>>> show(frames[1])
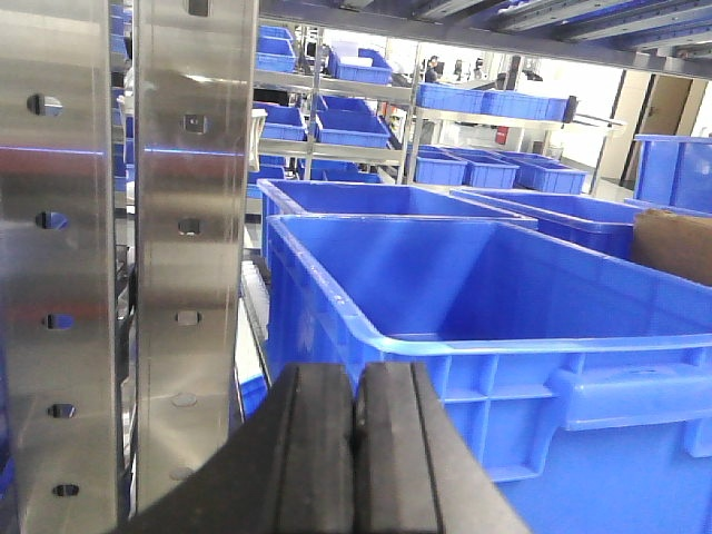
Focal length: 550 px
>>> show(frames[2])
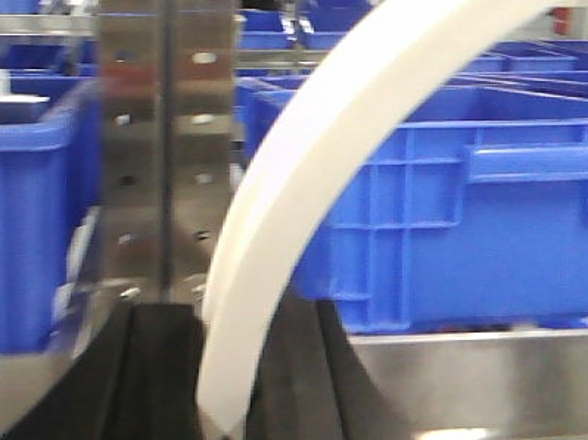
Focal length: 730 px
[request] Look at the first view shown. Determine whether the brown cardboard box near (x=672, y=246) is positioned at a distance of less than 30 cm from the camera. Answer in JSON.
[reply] {"answer": false}
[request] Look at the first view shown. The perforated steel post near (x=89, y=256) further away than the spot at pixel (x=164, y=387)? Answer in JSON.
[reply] {"answer": false}
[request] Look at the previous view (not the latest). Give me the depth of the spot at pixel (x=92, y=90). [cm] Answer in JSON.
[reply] {"answer_cm": 22.0}
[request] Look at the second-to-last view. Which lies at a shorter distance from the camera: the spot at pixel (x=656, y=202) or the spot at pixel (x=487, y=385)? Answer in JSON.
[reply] {"answer": "spot at pixel (x=487, y=385)"}
